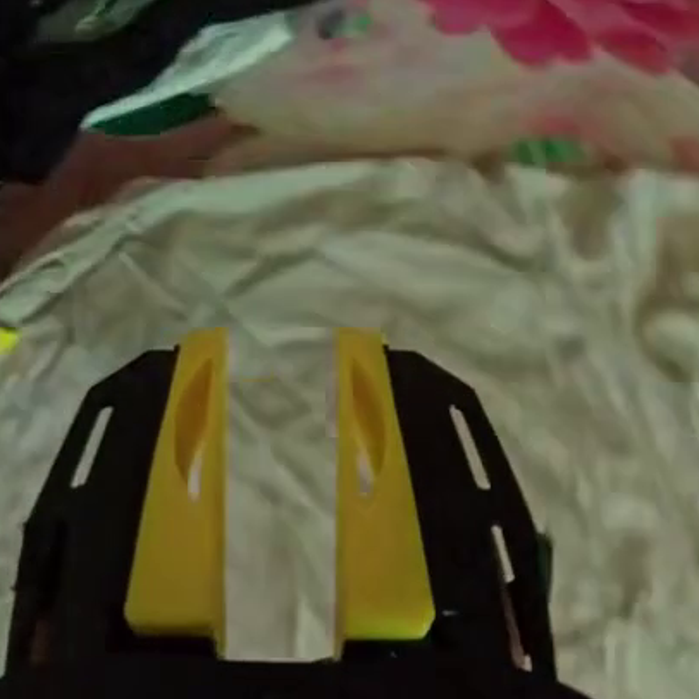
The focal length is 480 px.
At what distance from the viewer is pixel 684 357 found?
31.4 centimetres

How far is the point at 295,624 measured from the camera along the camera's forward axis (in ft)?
0.911

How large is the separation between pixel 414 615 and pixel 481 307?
0.310 metres

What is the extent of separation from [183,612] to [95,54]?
552 millimetres

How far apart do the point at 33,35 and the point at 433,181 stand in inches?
21.09

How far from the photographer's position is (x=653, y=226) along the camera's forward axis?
0.351 m

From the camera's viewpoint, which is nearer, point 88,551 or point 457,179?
point 88,551

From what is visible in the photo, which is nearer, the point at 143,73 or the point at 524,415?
the point at 524,415

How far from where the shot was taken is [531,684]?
5.0 cm

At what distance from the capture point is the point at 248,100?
1.461 ft

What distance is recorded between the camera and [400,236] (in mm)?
378

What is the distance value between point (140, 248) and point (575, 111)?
0.436 metres

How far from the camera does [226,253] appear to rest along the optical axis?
378 millimetres

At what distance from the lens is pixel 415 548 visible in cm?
7.1

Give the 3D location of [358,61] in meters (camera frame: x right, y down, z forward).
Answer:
(0.018, -0.303, 0.461)

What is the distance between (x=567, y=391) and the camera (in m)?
0.319

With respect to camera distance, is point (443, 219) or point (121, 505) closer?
point (121, 505)

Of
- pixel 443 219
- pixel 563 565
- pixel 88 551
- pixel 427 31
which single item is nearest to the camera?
pixel 88 551

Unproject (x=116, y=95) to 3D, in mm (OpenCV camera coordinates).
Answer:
(-237, -269, 426)

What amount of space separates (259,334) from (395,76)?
309 mm

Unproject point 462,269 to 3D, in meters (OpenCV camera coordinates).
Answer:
(0.087, -0.061, 0.364)

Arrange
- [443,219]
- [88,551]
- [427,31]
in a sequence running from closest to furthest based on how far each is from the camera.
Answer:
[88,551], [443,219], [427,31]

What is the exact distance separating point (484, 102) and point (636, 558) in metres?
0.410
